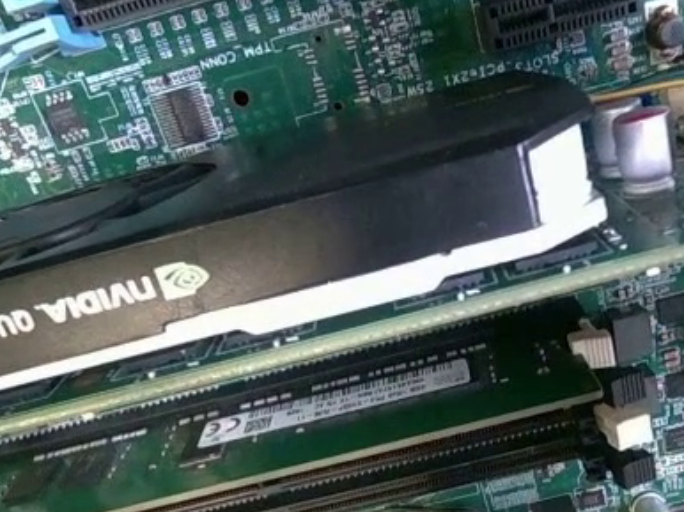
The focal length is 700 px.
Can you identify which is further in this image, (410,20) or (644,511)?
(644,511)

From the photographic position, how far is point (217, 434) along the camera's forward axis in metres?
0.136

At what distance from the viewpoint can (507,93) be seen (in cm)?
8.7

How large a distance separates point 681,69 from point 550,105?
69mm

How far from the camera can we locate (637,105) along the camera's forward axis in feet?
0.274

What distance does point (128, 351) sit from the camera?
2.77 inches

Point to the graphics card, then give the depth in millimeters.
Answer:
[201,273], 67 millimeters

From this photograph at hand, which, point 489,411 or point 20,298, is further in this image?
point 489,411

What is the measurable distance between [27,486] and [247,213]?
0.348ft

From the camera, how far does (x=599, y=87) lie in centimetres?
12.8

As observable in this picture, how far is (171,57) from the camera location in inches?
5.14

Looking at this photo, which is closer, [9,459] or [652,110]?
[652,110]

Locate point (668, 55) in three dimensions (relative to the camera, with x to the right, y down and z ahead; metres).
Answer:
(0.059, -0.036, 0.125)

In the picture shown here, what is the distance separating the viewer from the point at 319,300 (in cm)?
6.8

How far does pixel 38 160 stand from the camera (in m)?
0.138

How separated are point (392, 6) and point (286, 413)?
0.077 meters

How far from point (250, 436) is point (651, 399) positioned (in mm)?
84

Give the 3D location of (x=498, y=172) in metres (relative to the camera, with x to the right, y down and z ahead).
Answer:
(0.014, -0.007, 0.063)
